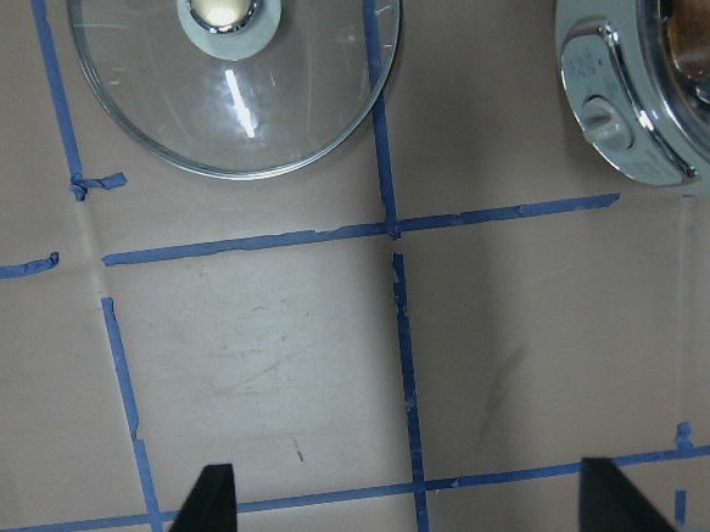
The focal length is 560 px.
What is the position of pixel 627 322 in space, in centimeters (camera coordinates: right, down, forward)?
(23.2, 4.8, 47.6)

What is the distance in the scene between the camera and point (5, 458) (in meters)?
0.49

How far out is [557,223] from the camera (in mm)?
456

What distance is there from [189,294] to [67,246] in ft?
0.34

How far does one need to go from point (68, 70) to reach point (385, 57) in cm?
23.7

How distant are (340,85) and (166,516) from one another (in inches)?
15.97

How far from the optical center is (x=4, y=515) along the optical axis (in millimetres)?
506

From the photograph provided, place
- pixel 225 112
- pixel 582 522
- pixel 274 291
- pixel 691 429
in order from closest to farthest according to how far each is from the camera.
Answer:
pixel 582 522 → pixel 225 112 → pixel 274 291 → pixel 691 429

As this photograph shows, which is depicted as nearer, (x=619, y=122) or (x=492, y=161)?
(x=619, y=122)

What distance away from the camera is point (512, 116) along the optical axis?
0.44 metres

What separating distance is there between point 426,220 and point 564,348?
16.4 cm

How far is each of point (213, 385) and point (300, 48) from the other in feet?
0.93

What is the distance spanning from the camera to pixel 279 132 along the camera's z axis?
436mm

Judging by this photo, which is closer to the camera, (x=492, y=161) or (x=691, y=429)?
(x=492, y=161)

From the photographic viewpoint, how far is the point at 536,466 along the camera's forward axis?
0.51 metres

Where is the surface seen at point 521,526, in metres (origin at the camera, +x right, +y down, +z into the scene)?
(0.155, 0.242, 0.518)

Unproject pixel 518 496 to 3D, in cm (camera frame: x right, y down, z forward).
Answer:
(14.9, 21.0, 51.1)

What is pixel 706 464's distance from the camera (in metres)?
0.51

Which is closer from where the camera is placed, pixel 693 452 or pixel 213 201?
pixel 213 201

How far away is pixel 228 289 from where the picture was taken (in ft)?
1.52

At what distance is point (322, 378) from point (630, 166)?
11.32 inches

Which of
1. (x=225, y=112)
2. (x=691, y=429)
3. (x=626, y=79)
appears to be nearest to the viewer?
(x=626, y=79)

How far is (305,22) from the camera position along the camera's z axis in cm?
41.9
